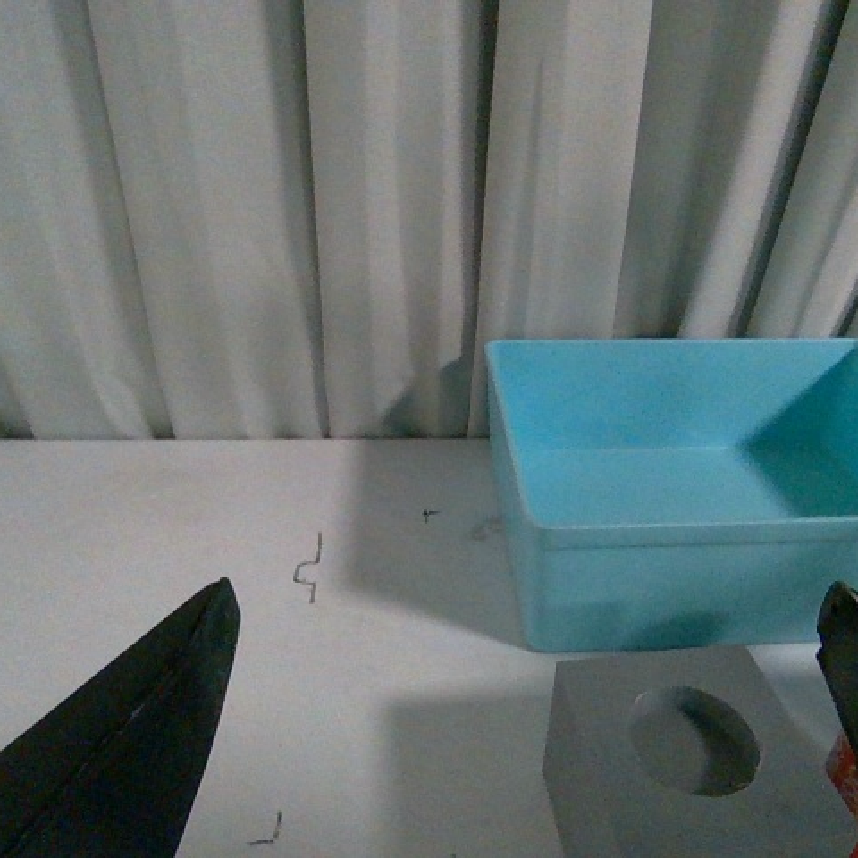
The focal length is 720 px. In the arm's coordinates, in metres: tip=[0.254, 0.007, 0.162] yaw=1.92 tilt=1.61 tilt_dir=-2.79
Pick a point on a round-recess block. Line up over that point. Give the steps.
Round-recess block: at (681, 769)
Going straight down, the gripper lands: below the image
Offset right in the image ≈ 0.092 m
Offset up in the image ≈ 0.112 m
Image right, in the arm's axes = (cos(yaw), sin(yaw)) = (cos(1.92), sin(1.92)) = (-0.342, 0.940)
Image up, in the arm's axes = (-sin(yaw), cos(yaw)) = (-0.940, -0.342)
Move = offset right · image right + offset up · image up = 0.092 · (-0.342, 0.940) + 0.112 · (-0.940, -0.342) = (-0.137, 0.048) m
Goal = tip + move = (0.254, 0.007) + (-0.137, 0.048) = (0.117, 0.055) m
Distance to move = √((-0.137)² + 0.048²) = 0.145 m
Lined up to begin with (within 0.02 m)? 0.145 ≥ 0.02, so no
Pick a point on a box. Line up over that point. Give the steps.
Box: at (681, 572)
Going straight down, the gripper lands: below the image
Offset right in the image ≈ 0.124 m
Offset up in the image ≈ 0.229 m
Image right, in the arm's axes = (cos(yaw), sin(yaw)) = (cos(1.92), sin(1.92)) = (-0.342, 0.940)
Image up, in the arm's axes = (-sin(yaw), cos(yaw)) = (-0.940, -0.342)
Move = offset right · image right + offset up · image up = 0.124 · (-0.342, 0.940) + 0.229 · (-0.940, -0.342) = (-0.258, 0.038) m
Goal = tip + move = (0.254, 0.007) + (-0.258, 0.038) = (-0.004, 0.045) m
Distance to move = √((-0.258)² + 0.038²) = 0.261 m
Lined up to begin with (within 0.02 m)? 0.261 ≥ 0.02, so no
